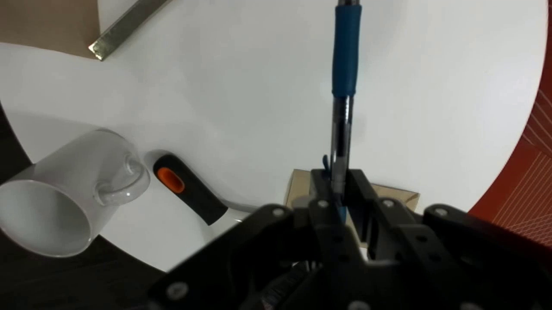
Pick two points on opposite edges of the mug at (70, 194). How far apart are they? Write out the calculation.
Physical span ≈ 9.0 cm
Edges: (47, 156), (96, 235)
Span in pixels = √((96 - 47)² + (235 - 156)²) = 93 px
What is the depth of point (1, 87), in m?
0.36
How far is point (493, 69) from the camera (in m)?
0.33
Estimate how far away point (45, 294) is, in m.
1.71
